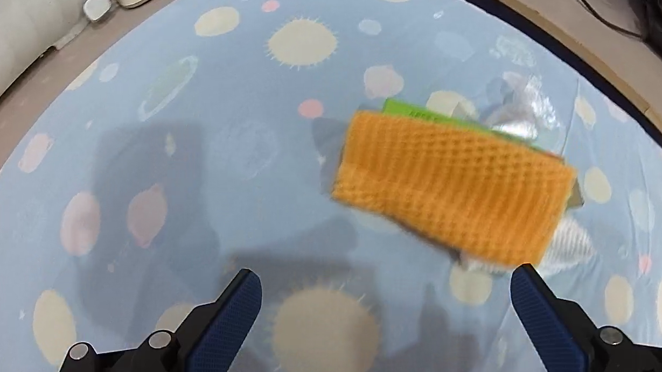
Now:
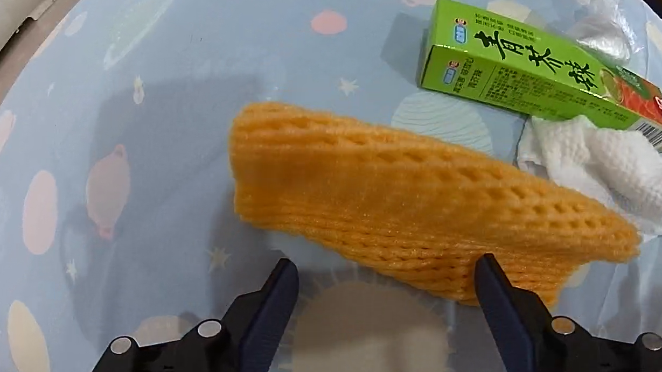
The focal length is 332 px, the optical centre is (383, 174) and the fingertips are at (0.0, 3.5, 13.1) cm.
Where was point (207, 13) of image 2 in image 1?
[222, 89]
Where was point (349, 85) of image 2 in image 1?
[322, 160]
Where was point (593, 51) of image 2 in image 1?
[503, 135]
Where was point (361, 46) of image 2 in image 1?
[332, 129]
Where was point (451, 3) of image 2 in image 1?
[395, 101]
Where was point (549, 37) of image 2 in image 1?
[466, 125]
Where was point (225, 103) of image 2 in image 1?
[237, 163]
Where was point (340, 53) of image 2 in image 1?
[317, 133]
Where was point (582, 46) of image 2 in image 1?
[494, 131]
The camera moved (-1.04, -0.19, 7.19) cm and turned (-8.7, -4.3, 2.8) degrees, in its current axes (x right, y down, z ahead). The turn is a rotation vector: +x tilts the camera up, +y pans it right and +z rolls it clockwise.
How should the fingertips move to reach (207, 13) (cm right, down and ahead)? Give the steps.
In image 1: (222, 89)
Lens distortion: too large to triangulate
Depth by eye ≈ 15.7 cm
Right of the camera ≈ -10.3 cm
Down from the camera ≈ -9.4 cm
Offset = (right, down, depth) − fingertips = (-10.3, -9.4, 15.7) − (0.0, 3.5, 13.1) = (-10.3, -12.9, 2.6) cm
Between the fingers? no
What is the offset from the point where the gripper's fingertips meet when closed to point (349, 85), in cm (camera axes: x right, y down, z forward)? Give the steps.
In image 1: (322, 160)
Lens distortion: small
Without the rotation = (322, 160) rotated by (8.7, 4.3, -2.8) degrees = (345, 112)
Shift in y = 112 − 85 = 27 px
Pixels from centre = 112 − 174 = -62 px
Depth = (focal length × move down − pixels from centre × move ahead) / shift = (332 × (-0.19) − (-62) × 7.19) / 27 = (-63.08 − (-445.78)) / 27 = 382.7 / 27 = 14.2 cm
Right of the camera = (x − centre x) × depth / focal length = (349 − 383) × 14.2 / 332 = -1.5 cm
Down from the camera = (y − centre y) × depth / focal length = (85 − 174) × 14.2 / 332 = -3.8 cm
Offset = (right, down, depth) − fingertips = (-1.5, -3.8, 14.2) − (0.0, 3.5, 13.1) = (-1.5, -7.3, 1.1) cm
Between the fingers? no
